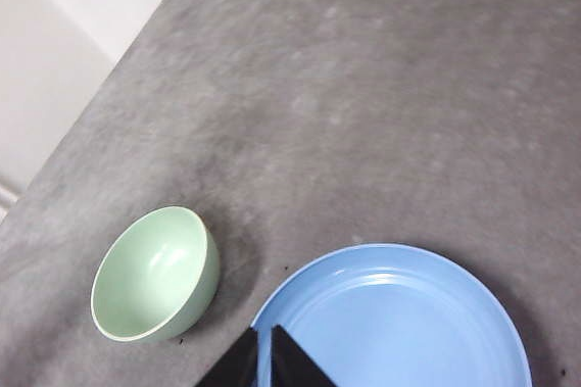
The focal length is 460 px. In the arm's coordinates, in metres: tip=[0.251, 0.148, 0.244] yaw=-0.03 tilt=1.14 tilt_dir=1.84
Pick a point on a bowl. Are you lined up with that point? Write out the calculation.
Bowl: at (154, 273)
Spot straight below the gripper: below the picture
Error right in the picture ≈ -0.254 m
Error up in the picture ≈ 0.215 m
Picture right, in the arm's axes = (cos(yaw), sin(yaw)) = (cos(-0.03), sin(-0.03)) = (1.000, -0.030)
Picture up, in the arm's axes = (-sin(yaw), cos(yaw)) = (0.030, 1.000)
Move = error right × picture right + error up × picture up = -0.254 × (1.000, -0.030) + 0.215 × (0.030, 1.000) = (-0.248, 0.223) m
Target = tip + move = (0.251, 0.148) + (-0.248, 0.223) = (0.003, 0.371) m
Distance to move = √((-0.248)² + 0.223²) = 0.334 m
Lined up (within 0.02 m)? 0.334 ≥ 0.02, so no
